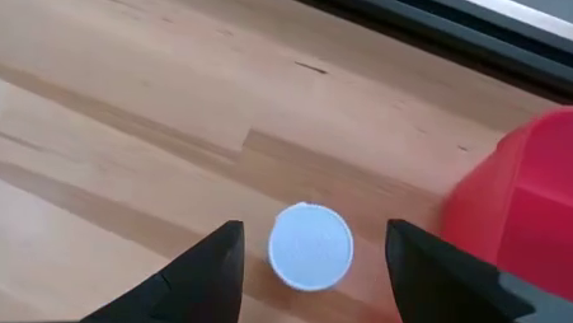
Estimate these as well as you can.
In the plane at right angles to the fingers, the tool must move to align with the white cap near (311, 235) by 0.1 cm left and 0.8 cm down.
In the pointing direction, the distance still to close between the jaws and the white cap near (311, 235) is 1.4 cm.
